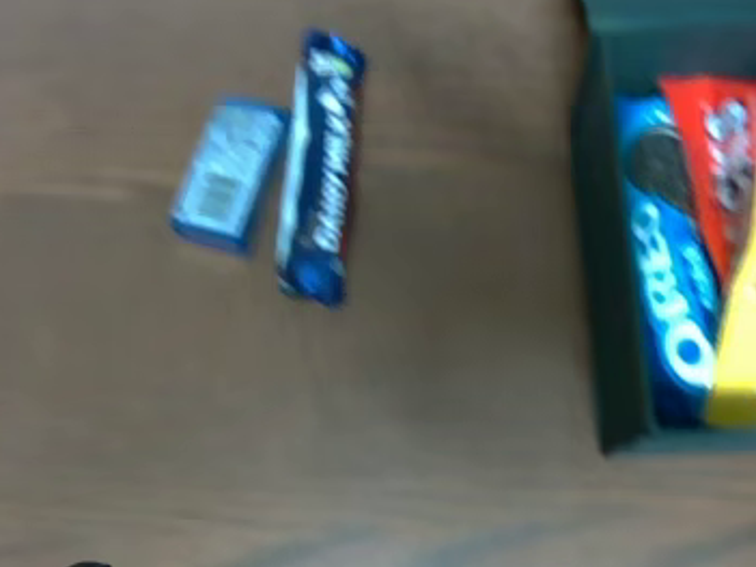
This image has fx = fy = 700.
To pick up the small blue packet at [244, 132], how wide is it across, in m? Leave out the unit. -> 0.040
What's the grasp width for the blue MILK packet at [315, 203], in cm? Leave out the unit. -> 3.4
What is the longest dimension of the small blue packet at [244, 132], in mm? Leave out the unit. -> 79
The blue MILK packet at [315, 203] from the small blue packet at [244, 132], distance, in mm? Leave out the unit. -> 57
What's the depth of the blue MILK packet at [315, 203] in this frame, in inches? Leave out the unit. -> 13.8
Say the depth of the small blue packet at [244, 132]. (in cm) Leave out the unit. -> 36.2
